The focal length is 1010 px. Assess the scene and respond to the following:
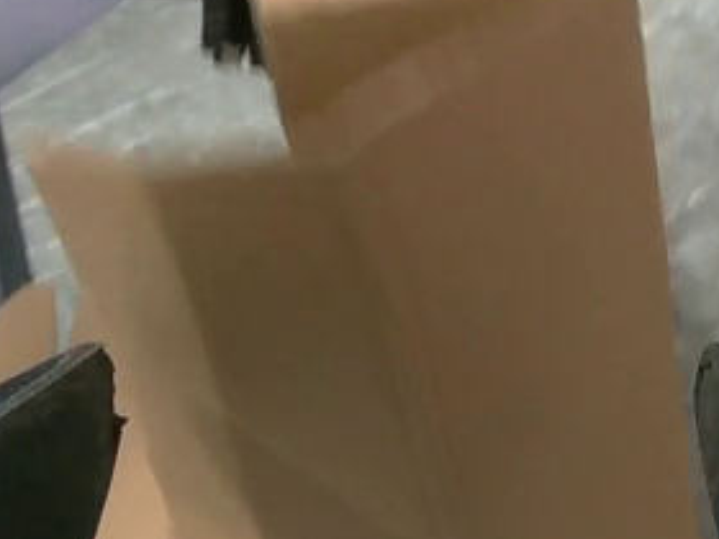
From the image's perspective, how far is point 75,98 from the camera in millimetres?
745

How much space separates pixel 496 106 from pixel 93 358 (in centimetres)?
6.7

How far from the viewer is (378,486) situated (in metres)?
0.161

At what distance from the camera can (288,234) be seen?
0.441 feet

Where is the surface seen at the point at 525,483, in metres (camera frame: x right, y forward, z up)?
(0.028, 0.170, -0.036)

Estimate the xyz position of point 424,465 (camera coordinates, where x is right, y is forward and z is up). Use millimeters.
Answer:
(10, 155, -30)

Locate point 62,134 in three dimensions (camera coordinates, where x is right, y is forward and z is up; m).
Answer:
(-0.206, 0.720, 0.094)

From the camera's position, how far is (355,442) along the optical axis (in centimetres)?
15.7

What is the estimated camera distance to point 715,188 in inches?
16.48

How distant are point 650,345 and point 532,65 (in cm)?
6.2

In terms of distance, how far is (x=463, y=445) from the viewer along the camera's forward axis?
0.157m

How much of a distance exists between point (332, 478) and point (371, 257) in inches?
1.83

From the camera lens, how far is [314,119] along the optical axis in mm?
164

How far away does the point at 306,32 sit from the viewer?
0.156 m

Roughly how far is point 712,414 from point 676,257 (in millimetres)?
281

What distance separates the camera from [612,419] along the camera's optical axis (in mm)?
181

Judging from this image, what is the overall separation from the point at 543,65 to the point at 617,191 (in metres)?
0.028
